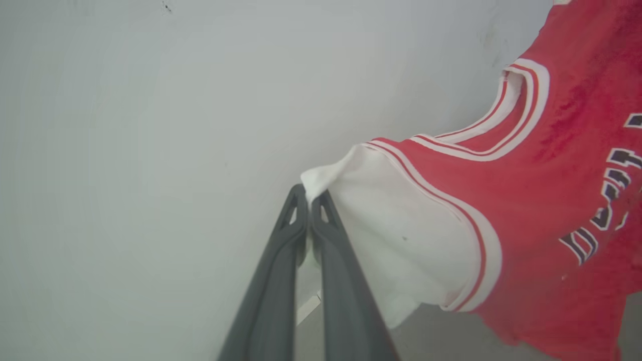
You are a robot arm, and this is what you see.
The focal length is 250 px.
> Give me the range from the camera to the pale wall at (150, 126).
(A) 0.31 m (B) 0.10 m (C) 0.17 m
A
> Range to the spot at (53, 295)?
(A) 0.32 m (B) 0.49 m
A
> Is the spot at (132, 77) more than 0.1 m from where the picture was taken?
(A) No (B) Yes
B
> Can you estimate how far the pale wall at (150, 126) is from the spot at (132, 77)?
(A) 0.04 m (B) 0.03 m (C) 0.06 m
C
